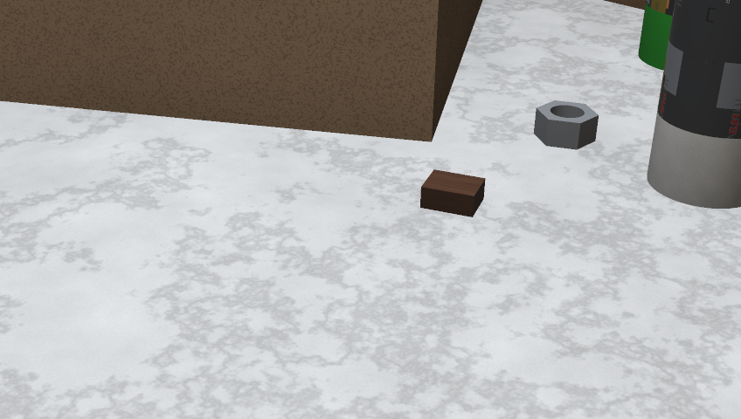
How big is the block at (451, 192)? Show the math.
Real size ≈ 3.3 cm
Edge pixels: (421, 187), (483, 198)
Apparent size = √((483 − 421)² + (198 − 187)²) = 63 px
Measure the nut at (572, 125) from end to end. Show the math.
Real size ≈ 3.6 cm
Edge pixels: (535, 121), (596, 128)
Apparent size = √((596 − 535)² + (128 − 121)²) = 61 px
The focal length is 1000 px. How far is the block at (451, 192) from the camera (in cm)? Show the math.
Depth = focal length × real size / apparent size = 1000 × 3.3 / 63 = 52.4 cm
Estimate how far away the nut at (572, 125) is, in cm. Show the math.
Depth = focal length × real size / apparent size = 1000 × 3.6 / 61 = 59.0 cm
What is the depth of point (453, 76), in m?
0.677
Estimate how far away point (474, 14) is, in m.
0.799
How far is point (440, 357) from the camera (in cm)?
40.1
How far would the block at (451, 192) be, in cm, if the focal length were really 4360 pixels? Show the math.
Depth = focal length × real size / apparent size = 4360 × 3.3 / 63 = 228.4 cm
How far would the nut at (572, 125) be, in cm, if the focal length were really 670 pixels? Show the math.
Depth = focal length × real size / apparent size = 670 × 3.6 / 61 = 39.5 cm
